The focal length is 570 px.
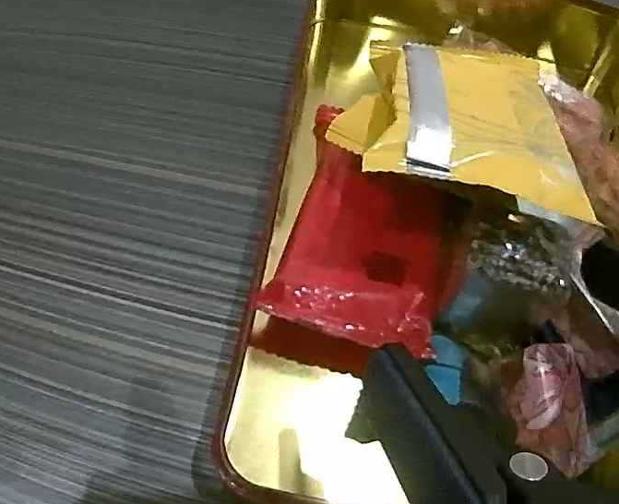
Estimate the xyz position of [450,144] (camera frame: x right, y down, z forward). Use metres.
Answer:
(0.040, -0.029, 0.153)

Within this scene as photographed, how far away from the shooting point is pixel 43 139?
9.18 inches

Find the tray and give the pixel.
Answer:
(278, 231)

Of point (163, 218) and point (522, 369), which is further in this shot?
point (163, 218)

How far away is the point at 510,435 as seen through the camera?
17.0 cm

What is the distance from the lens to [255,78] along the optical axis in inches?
10.34

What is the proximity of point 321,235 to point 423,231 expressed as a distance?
1.52 inches

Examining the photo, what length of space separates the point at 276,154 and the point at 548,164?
12.2 centimetres

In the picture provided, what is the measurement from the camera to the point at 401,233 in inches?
7.92

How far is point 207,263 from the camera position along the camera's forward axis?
0.214 metres

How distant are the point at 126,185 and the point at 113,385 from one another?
8.6cm

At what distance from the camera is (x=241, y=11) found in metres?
0.285

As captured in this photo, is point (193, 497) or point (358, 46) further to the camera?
point (358, 46)

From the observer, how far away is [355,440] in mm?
187

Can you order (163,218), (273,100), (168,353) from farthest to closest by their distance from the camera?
(273,100) > (163,218) > (168,353)

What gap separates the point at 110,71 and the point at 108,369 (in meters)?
0.150

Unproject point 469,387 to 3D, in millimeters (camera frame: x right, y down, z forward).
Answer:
(53, 44, 177)

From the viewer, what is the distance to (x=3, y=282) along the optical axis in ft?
0.653
